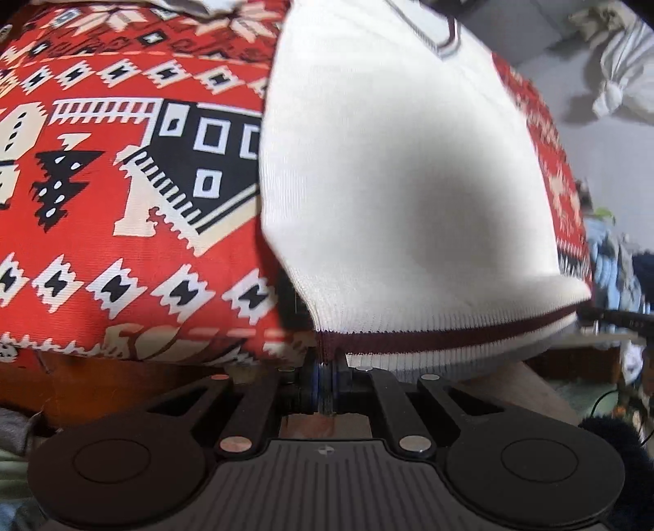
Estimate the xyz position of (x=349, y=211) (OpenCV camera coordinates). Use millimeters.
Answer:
(17, -52, 214)

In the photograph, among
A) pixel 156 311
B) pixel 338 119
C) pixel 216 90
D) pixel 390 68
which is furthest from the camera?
pixel 390 68

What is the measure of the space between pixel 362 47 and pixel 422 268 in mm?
242

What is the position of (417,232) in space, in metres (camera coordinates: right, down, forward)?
(0.074, -0.042, 0.235)

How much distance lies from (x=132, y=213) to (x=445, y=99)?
34.1 cm

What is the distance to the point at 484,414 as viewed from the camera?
72 mm

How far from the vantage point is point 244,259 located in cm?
18.9

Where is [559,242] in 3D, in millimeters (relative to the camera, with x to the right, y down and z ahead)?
(387, -70, 392)

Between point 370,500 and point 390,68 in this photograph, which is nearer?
point 370,500

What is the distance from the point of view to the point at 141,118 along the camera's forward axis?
163 millimetres

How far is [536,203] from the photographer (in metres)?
0.350

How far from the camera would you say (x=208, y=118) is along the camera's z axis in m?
0.185

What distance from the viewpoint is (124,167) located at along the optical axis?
15.8cm

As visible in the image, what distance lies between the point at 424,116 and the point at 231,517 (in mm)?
335

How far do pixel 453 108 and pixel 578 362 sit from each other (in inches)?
41.59

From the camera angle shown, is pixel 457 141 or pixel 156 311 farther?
pixel 457 141

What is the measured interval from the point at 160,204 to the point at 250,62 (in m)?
0.150

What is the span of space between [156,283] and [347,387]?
0.132 m

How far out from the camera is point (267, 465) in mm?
53

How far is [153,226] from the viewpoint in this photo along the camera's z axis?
165 millimetres

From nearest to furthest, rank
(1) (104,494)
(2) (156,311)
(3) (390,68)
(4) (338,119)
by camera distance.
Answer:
(1) (104,494) < (2) (156,311) < (4) (338,119) < (3) (390,68)

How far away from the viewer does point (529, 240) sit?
0.321m

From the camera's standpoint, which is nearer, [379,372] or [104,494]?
[104,494]
